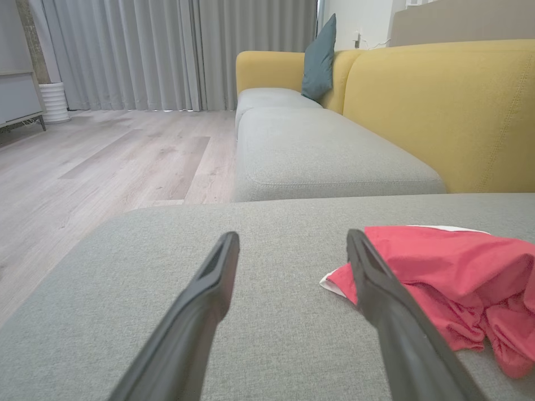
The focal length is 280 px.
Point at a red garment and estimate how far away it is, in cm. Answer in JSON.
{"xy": [492, 289], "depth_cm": 22.9}
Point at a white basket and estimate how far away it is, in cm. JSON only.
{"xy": [51, 91], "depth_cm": 251.8}
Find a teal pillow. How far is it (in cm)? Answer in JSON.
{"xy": [317, 83], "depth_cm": 184.3}
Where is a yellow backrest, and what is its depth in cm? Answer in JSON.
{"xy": [487, 105], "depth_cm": 65.5}
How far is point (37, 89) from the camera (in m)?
2.29
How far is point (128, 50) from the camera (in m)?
3.10
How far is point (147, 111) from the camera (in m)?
3.31
